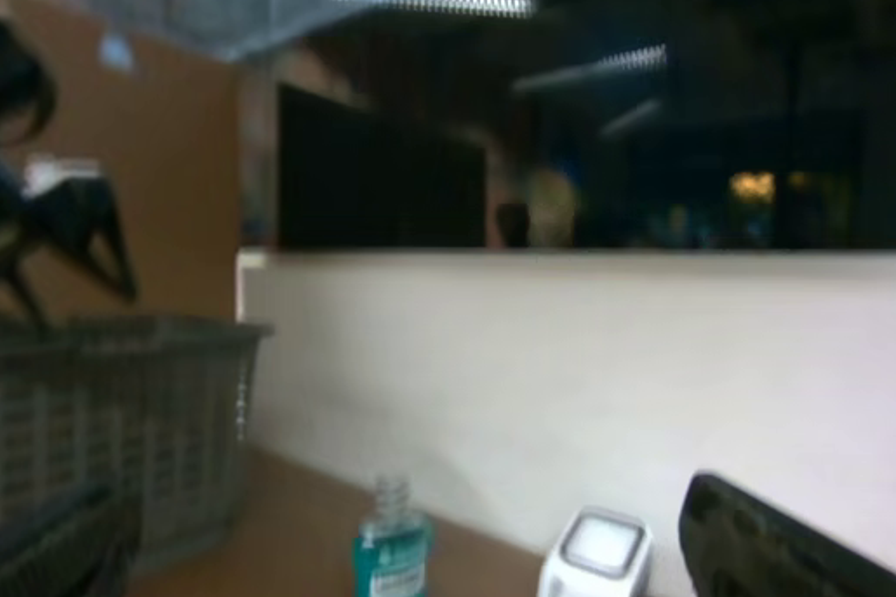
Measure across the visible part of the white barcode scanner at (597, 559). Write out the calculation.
Actual span: about 9.9 cm
Edge pixels: (548, 554), (648, 566)
Apparent span = sqrt((648 - 548)^2 + (566 - 554)^2) = 101 px
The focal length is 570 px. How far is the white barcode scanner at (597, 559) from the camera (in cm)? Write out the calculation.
Depth = focal length * actual span / apparent span = 570 * 9.9 / 101 = 55.9 cm
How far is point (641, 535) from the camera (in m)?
0.601
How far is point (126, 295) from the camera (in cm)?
44.7
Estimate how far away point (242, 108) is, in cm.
120.6
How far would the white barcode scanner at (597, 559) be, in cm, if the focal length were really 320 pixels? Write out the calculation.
Depth = focal length * actual span / apparent span = 320 * 9.9 / 101 = 31.4 cm
